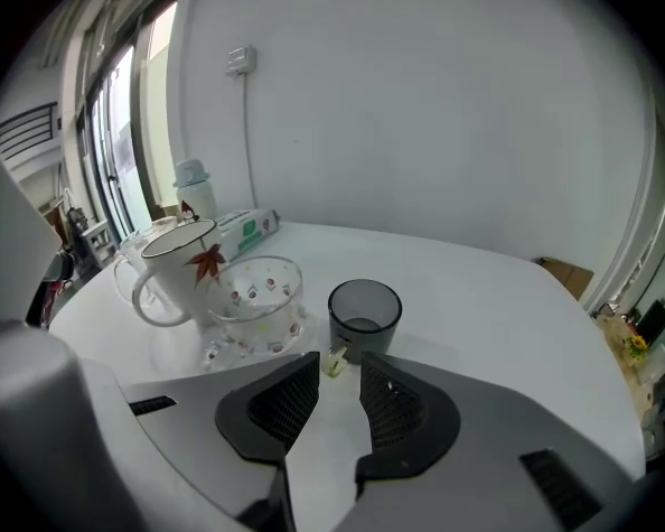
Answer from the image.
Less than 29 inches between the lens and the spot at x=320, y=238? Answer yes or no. Yes
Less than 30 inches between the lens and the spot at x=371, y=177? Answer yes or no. Yes
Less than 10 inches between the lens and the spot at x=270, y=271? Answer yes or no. Yes
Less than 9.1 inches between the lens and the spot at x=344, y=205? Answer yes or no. No
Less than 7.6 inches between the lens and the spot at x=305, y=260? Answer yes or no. No
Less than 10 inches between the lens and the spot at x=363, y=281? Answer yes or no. Yes
